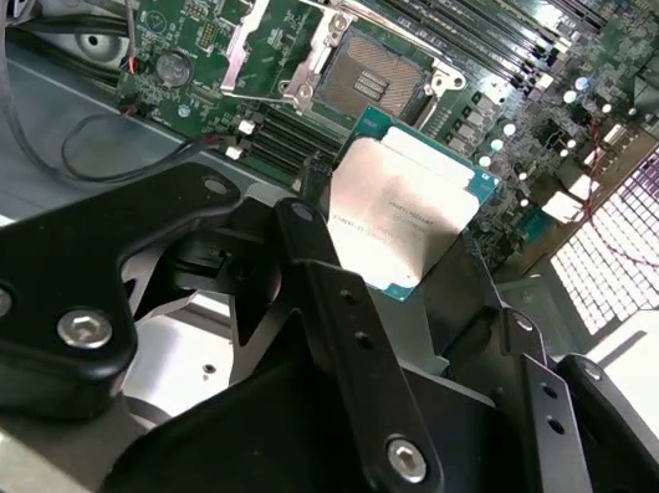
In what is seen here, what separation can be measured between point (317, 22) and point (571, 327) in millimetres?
239

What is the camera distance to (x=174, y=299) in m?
0.11

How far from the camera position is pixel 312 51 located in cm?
29.6

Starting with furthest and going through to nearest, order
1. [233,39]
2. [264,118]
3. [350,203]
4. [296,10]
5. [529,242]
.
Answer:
[529,242], [264,118], [296,10], [233,39], [350,203]

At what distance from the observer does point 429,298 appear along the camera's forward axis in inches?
6.26

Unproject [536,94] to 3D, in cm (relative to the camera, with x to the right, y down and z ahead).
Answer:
(13.2, -9.7, 31.1)

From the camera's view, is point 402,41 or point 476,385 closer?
point 476,385

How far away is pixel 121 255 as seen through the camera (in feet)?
0.26

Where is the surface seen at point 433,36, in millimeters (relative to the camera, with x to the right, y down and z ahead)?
(62, -126, 293)

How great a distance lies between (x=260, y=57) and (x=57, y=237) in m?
0.26

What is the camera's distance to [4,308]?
0.205 ft

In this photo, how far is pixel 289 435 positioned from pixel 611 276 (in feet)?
0.90

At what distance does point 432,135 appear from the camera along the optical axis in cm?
33.0

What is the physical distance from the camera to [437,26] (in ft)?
0.95

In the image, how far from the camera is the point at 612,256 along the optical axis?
0.29 metres

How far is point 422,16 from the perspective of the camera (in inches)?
11.30

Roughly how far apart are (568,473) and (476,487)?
1.5 centimetres

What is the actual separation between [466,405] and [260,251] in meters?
0.05

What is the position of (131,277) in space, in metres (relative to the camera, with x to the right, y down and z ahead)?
(-0.034, 0.005, 0.085)

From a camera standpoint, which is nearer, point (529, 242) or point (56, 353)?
point (56, 353)

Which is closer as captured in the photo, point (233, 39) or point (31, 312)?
point (31, 312)

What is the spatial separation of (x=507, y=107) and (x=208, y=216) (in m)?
0.27

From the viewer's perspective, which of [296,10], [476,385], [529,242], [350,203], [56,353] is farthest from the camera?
[529,242]
